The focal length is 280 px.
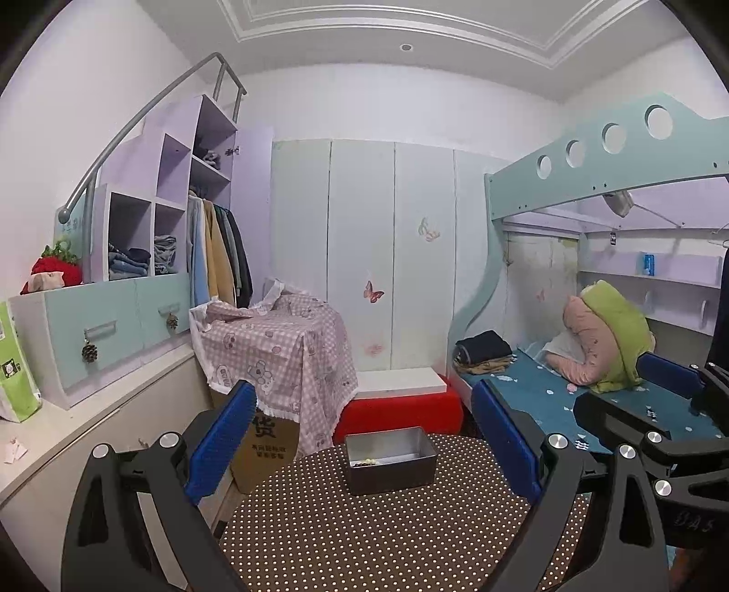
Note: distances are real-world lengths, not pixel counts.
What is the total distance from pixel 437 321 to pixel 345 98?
5.412ft

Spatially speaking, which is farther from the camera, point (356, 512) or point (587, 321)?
point (587, 321)

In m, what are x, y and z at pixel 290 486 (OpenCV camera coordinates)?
(-0.131, 0.313, 0.403)

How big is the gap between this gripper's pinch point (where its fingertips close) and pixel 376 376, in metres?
1.607

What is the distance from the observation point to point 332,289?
5.605ft

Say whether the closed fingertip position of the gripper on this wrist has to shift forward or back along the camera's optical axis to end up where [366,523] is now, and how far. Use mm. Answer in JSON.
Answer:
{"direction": "forward", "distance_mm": 194}

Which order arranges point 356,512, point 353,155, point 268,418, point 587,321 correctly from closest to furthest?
point 356,512
point 268,418
point 587,321
point 353,155

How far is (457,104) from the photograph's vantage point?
1.594m

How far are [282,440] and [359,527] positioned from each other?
0.821m

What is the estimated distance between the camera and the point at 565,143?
83.4 cm

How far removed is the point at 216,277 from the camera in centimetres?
115.9

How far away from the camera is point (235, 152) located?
143.4cm

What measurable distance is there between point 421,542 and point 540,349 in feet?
5.816

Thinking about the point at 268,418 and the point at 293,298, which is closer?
the point at 268,418

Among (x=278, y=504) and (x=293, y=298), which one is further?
(x=293, y=298)

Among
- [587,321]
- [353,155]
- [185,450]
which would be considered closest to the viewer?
[185,450]

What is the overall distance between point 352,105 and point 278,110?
50.9 cm

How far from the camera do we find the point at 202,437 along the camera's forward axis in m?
0.075

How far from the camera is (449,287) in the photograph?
1.759 metres

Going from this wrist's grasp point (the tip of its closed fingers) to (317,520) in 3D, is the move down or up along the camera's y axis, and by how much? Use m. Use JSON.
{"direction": "down", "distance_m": 0.289}

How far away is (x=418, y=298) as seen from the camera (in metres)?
1.758

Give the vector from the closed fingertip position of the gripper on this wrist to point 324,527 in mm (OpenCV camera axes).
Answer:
(-60, 290, 184)

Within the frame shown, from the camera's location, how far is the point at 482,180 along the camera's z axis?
1669 mm

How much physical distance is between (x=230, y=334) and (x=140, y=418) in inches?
18.74

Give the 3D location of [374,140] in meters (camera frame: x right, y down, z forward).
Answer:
(0.057, -1.064, 1.596)

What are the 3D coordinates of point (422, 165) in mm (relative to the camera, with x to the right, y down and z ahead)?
(363, -906, 1636)

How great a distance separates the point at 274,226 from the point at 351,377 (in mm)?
1009
